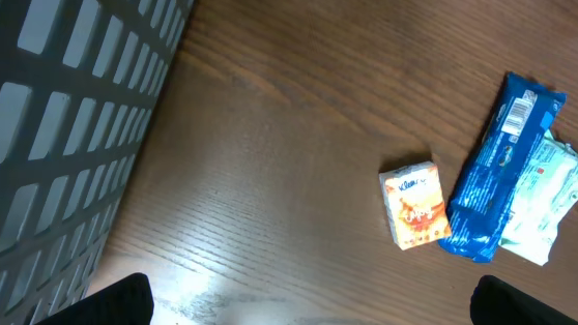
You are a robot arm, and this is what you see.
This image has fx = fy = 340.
How far do the arm's fingertips sit from the green packet? Tell me briefly. Answer: About 33.6cm from the green packet.
In this image, how far are the gripper's fingertips from the small orange box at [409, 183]? Tell me briefly. Answer: 23.7cm.
how much further does the gripper need to advance to be level with the blue Oreo pack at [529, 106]
Answer in a sentence. Answer: I'd say 24.4cm.
